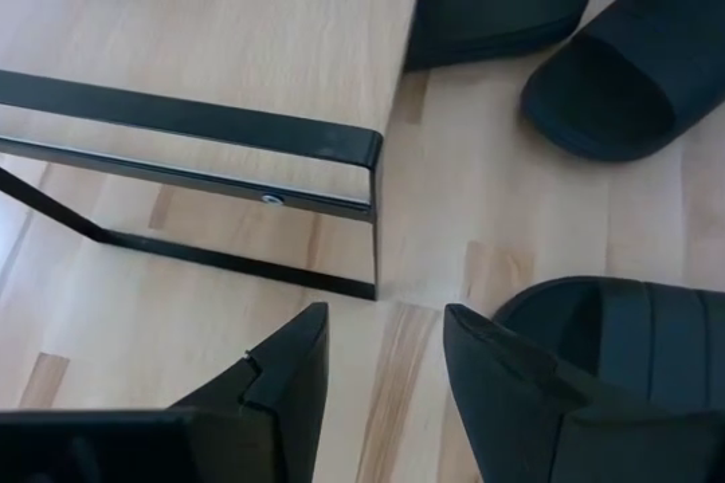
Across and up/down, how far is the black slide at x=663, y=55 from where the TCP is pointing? right by 183 millimetres; up by 75 millimetres
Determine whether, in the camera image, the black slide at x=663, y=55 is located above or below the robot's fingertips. above
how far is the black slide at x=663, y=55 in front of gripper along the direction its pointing 192 millimetres
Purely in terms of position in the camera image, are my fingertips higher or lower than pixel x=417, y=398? higher
